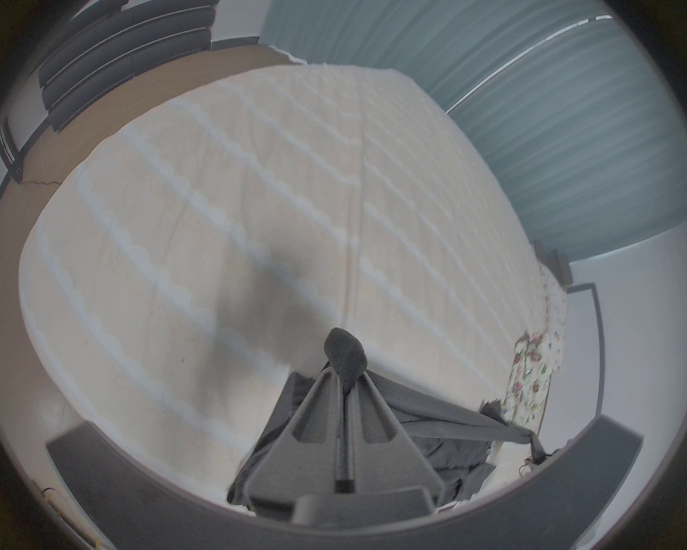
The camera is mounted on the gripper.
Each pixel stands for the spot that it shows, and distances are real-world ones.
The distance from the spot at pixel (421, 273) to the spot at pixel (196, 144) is 33.4 cm.
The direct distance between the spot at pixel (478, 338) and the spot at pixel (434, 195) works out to 30.1 cm.
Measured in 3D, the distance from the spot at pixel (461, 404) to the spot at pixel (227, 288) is 39.7 cm.
